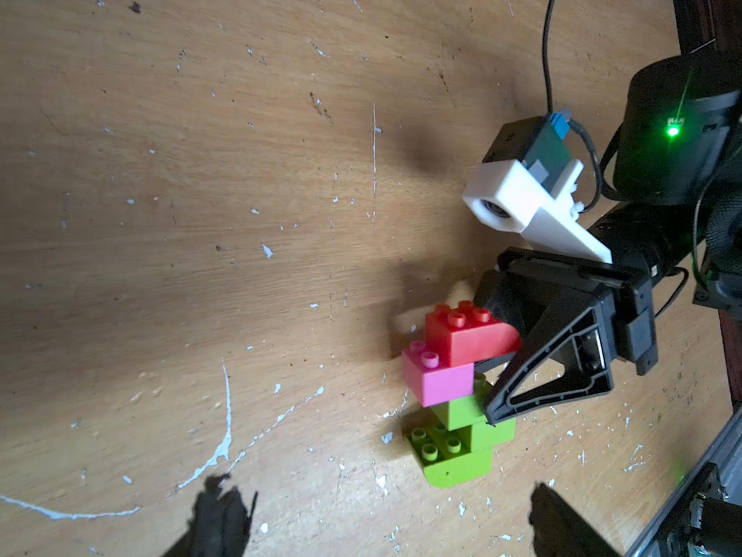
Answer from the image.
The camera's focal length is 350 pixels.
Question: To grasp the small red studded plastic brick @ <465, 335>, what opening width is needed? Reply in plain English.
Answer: The small red studded plastic brick @ <465, 335> is roughly 47 millimetres across.

